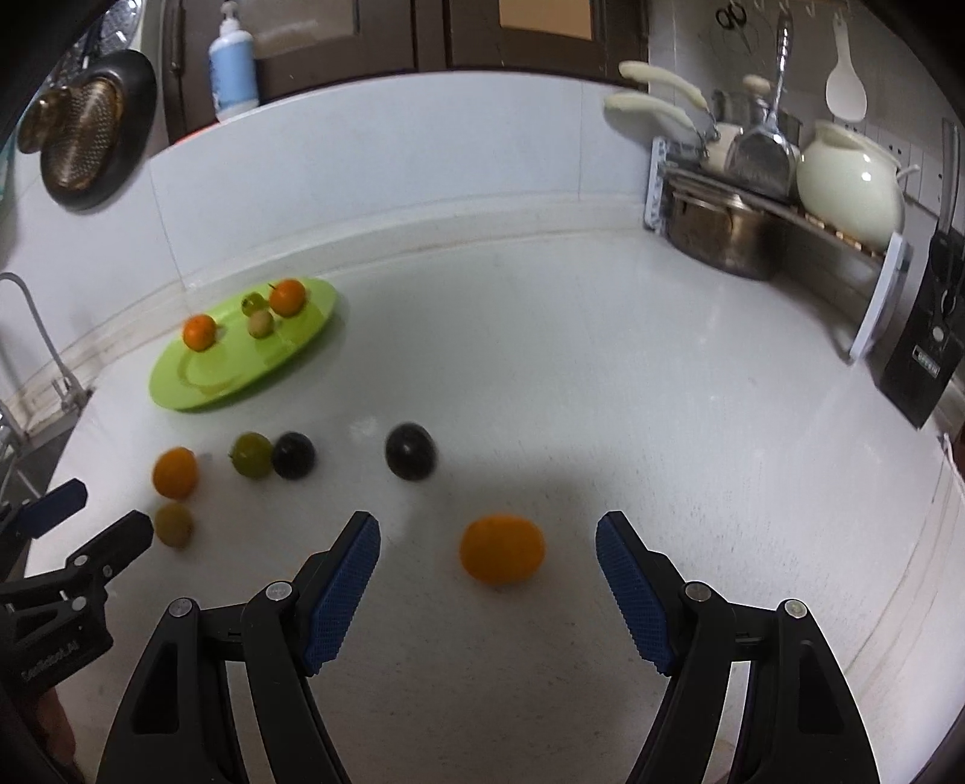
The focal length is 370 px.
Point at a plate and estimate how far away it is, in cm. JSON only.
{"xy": [189, 379], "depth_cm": 27.0}
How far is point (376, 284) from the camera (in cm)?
38.3
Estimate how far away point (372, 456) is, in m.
0.210
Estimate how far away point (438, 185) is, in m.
0.412
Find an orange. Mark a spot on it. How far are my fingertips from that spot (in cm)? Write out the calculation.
Where the fingertips would meet: pixel (490, 517), depth ≈ 12.9 cm
Orange: pixel (504, 548), depth ≈ 14.3 cm
Ahead = object depth - fingertip depth = 14.3 - 12.9 = 1.4 cm
Right of the fingertips ≈ 0.6 cm
Down from the fingertips ≈ 1.7 cm
Straight-line distance = √(ahead² + right² + down²) = √(1.4² + 0.6² + 1.7²) = 2.3 cm
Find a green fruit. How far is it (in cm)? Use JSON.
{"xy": [253, 450], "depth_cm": 18.7}
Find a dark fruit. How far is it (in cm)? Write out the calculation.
Position in the image: (410, 447)
Edge pixels: (411, 423), (411, 480)
Apparent size = 480 - 423 = 57 px
Real size ≈ 3.0 cm
Distance = focal length · real size / apparent size = 370 · 3.0 / 57 = 19.5 cm
